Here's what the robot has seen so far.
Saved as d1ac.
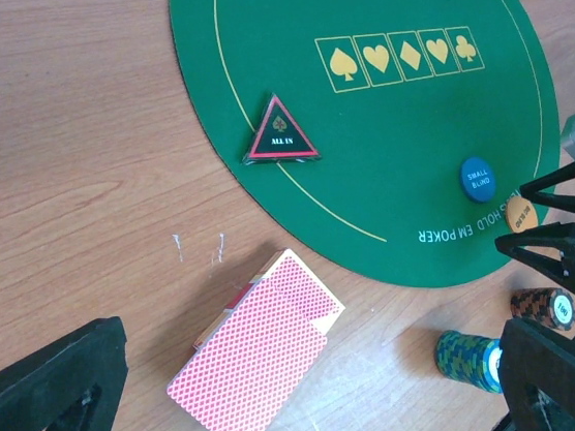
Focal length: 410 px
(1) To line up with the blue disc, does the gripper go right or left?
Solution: right
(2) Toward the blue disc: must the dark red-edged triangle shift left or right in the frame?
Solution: right
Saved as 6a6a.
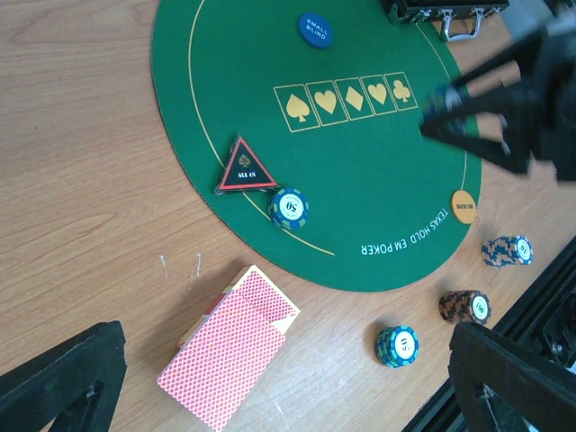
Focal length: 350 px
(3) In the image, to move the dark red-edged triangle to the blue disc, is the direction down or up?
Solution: up
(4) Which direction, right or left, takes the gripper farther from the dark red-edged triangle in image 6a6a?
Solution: right
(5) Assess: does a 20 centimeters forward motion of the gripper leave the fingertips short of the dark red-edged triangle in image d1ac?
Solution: yes
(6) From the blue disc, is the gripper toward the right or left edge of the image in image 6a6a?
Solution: left
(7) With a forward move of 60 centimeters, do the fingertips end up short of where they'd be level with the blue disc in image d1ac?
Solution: no
